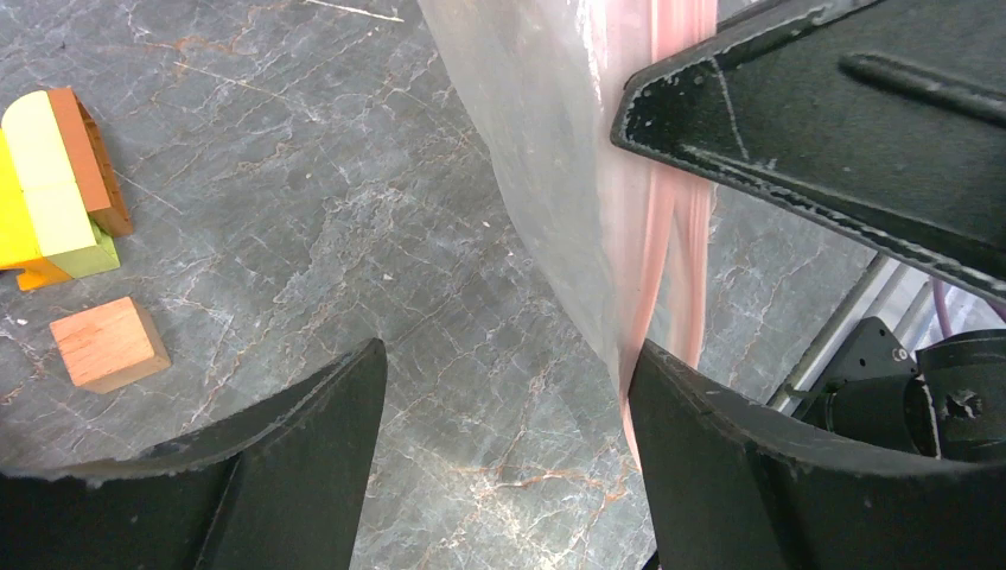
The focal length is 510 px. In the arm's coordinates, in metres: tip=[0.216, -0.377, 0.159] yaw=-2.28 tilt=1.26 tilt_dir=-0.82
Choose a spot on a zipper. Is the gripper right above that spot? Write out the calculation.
Zipper: pixel (676, 203)
Spot straight below the gripper: (417, 411)
Error right in the image ≈ 0.016 m
Error up in the image ≈ 0.018 m
Image right, in the arm's axes = (cos(yaw), sin(yaw)) = (cos(-2.28), sin(-2.28)) = (-0.651, -0.759)
Image up, in the arm's axes = (-sin(yaw), cos(yaw)) = (0.759, -0.651)
Move = error right × image right + error up × image up = 0.016 × (-0.651, -0.759) + 0.018 × (0.759, -0.651) = (0.003, -0.024) m
Target = tip + move = (0.216, -0.377) + (0.003, -0.024) = (0.219, -0.401) m
Length of the move = √(0.003² + (-0.024)²) = 0.024 m
Lined up (within 0.02 m)? 0.024 ≥ 0.02, so no
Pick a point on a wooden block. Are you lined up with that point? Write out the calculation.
Wooden block: pixel (107, 343)
Spot straight below the gripper: (417, 411)
Error right in the image ≈ -0.138 m
Error up in the image ≈ 0.018 m
Image right, in the arm's axes = (cos(yaw), sin(yaw)) = (cos(-2.28), sin(-2.28)) = (-0.651, -0.759)
Image up, in the arm's axes = (-sin(yaw), cos(yaw)) = (0.759, -0.651)
Move = error right × image right + error up × image up = -0.138 × (-0.651, -0.759) + 0.018 × (0.759, -0.651) = (0.104, 0.093) m
Target = tip + move = (0.216, -0.377) + (0.104, 0.093) = (0.320, -0.284) m
Length of the move = √(0.104² + 0.093²) = 0.140 m
Lined up (within 0.02 m)? 0.140 ≥ 0.02, so no
